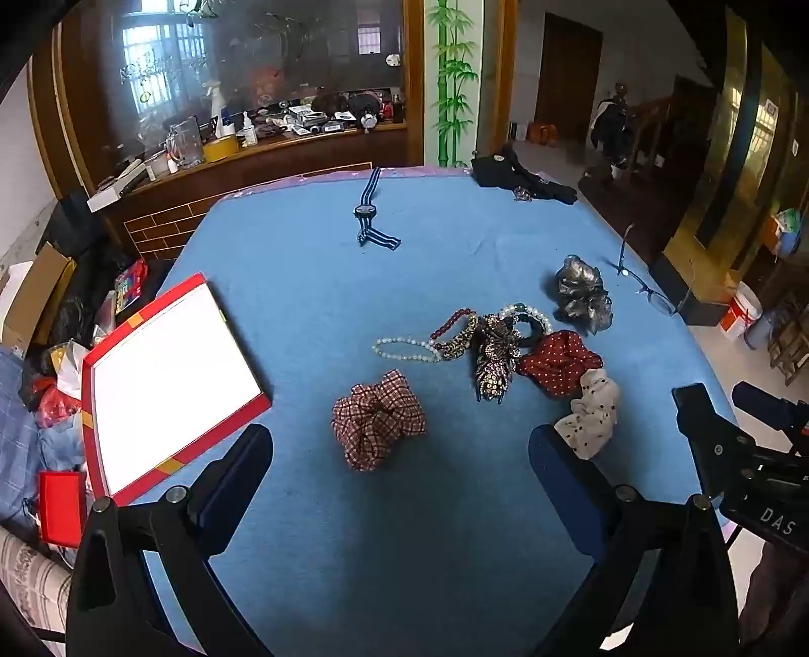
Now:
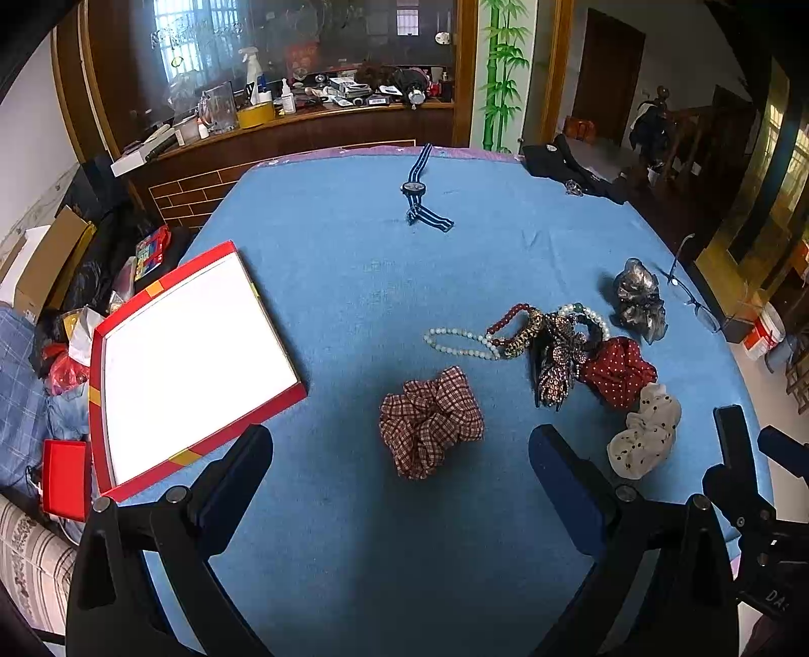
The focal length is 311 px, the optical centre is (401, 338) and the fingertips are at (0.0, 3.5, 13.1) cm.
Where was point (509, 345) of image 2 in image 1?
[446, 347]
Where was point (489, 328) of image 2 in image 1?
[431, 334]
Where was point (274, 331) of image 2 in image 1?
[241, 351]
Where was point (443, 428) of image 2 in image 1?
[386, 424]
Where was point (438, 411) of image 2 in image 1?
[381, 409]
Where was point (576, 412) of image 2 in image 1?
[518, 403]
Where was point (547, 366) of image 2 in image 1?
[483, 362]
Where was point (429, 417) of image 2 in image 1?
[372, 415]
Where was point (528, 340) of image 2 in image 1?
[465, 341]
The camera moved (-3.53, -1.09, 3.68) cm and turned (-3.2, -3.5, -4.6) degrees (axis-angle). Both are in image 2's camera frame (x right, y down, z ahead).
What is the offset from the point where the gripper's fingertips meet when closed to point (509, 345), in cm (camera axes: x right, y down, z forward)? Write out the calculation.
Same point in image 1: (446, 347)
Lens distortion: too large to triangulate
Depth by eye ~ 29.8 cm
Right of the camera ~ 10.8 cm
Down from the camera ~ 0.7 cm
From the fingertips = (right, down, depth) - fingertips = (10.8, 0.7, 29.8) - (0.0, 3.5, 13.1) = (10.8, -2.8, 16.7) cm
Would closing now pinch that exact spot? no
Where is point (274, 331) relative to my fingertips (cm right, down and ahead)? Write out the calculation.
Same point in image 1: (241, 351)
Lens distortion: too large to triangulate
Depth by eye ~ 31.2 cm
Right of the camera ~ -13.5 cm
Down from the camera ~ -0.7 cm
From the fingertips = (right, down, depth) - fingertips = (-13.5, -0.7, 31.2) - (0.0, 3.5, 13.1) = (-13.5, -4.2, 18.1) cm
Would closing now pinch that exact spot? no
